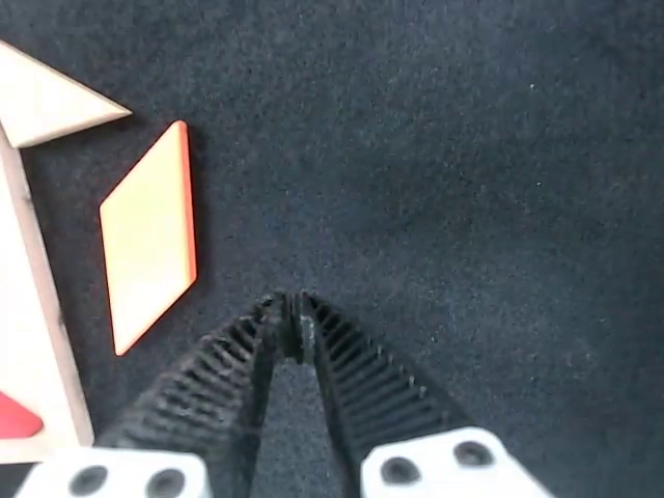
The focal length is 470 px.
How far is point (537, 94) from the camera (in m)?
0.139
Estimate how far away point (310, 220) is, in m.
0.149
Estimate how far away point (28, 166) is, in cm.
14.8
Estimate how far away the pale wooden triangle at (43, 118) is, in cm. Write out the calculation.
Physical span ≈ 2.5 cm
Edge pixels: (28, 147), (66, 76)
Span in the image = √((66 − 28)² + (147 − 76)²) = 81 px
Distance from the camera = focal length × physical span ÷ span in the image = 470 × 2.5 ÷ 81 = 14.5 cm
